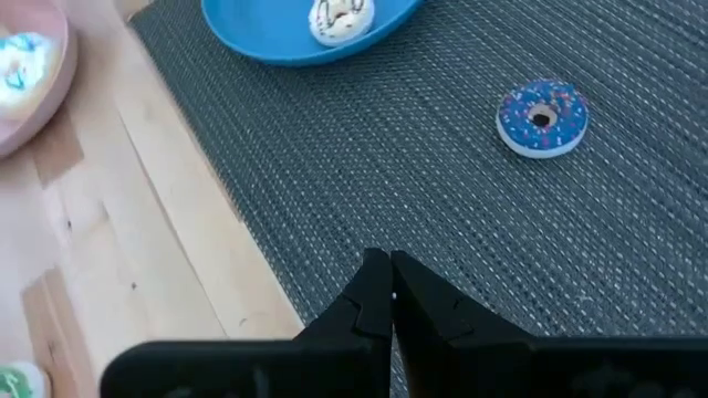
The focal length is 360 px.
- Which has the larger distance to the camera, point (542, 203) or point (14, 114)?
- point (14, 114)
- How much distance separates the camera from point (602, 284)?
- 193 mm
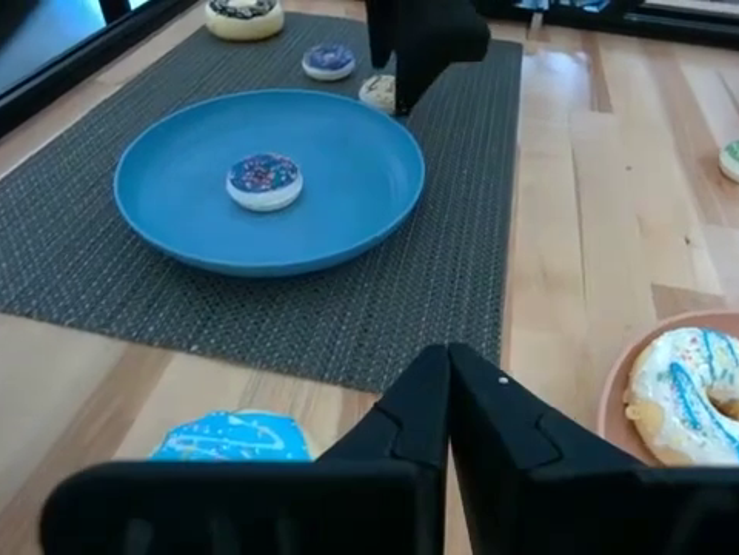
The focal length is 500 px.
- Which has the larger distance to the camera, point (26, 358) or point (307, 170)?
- point (307, 170)
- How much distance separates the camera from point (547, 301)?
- 315 mm
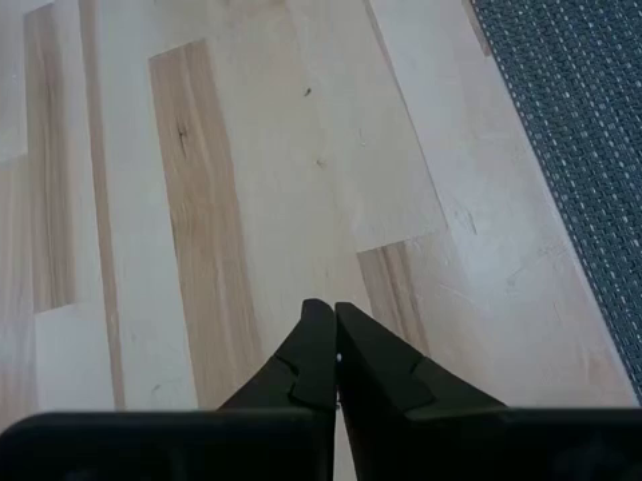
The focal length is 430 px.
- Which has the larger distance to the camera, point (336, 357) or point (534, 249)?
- point (534, 249)
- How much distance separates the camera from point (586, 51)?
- 212 mm
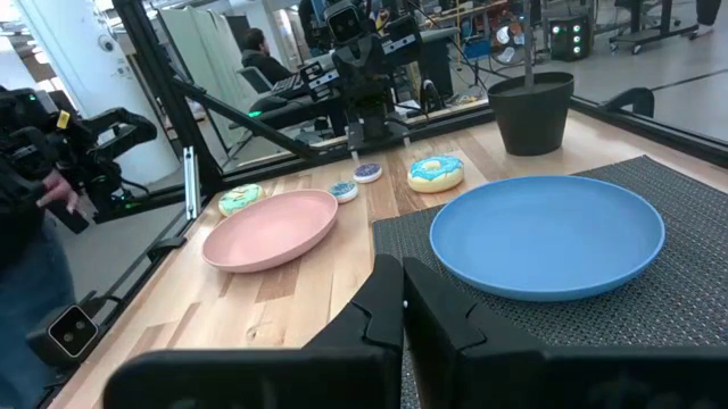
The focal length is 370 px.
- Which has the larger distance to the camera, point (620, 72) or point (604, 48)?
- point (604, 48)
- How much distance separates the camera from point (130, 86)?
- 3168 mm
